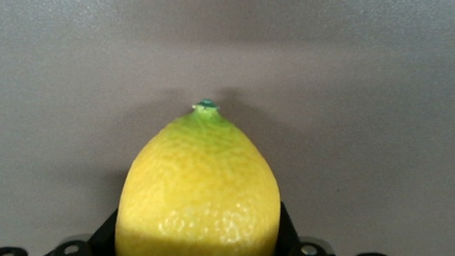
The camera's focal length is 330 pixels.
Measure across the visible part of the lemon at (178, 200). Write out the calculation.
Real size ≈ 5.8 cm
Edge pixels: (120, 200), (279, 200)
Size in the image = 279 - 120 = 159 px
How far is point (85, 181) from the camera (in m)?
0.159
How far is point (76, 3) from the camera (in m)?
0.135
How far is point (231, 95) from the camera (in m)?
0.149
